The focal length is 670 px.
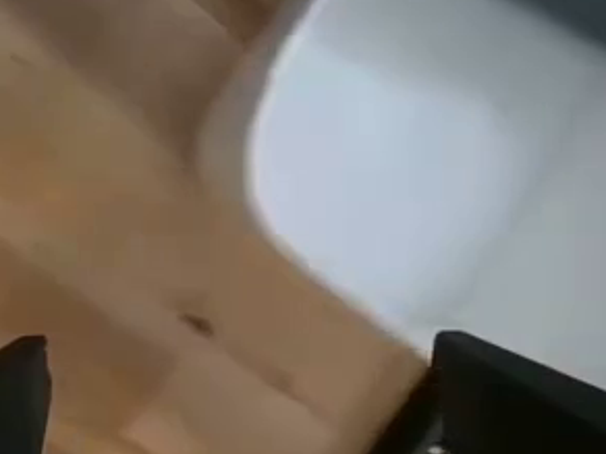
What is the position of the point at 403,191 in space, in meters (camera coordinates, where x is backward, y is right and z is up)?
(-0.264, 0.036, 0.013)

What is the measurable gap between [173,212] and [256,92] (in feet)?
0.161

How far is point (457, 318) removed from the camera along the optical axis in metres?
0.273

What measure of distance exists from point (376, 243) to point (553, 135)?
8.5 cm

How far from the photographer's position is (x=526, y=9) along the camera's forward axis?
0.902ft

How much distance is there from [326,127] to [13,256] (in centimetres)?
11.8

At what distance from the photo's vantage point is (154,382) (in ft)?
0.755

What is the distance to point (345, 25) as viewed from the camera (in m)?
0.246

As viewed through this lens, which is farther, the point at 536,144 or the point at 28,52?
the point at 536,144

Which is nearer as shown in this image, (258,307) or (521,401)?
(521,401)

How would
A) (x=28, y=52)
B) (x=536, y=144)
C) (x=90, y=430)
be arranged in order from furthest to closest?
(x=536, y=144) → (x=90, y=430) → (x=28, y=52)

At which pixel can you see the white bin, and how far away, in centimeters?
[488, 160], 27.7 centimeters

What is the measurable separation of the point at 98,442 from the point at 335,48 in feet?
0.529

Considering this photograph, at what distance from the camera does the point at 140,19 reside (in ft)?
0.706

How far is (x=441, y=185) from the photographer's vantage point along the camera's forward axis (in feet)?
0.886

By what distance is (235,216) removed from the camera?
9.34 inches

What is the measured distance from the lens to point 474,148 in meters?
0.274

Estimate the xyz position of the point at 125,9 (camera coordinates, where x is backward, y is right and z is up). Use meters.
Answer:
(-0.213, -0.057, 0.071)
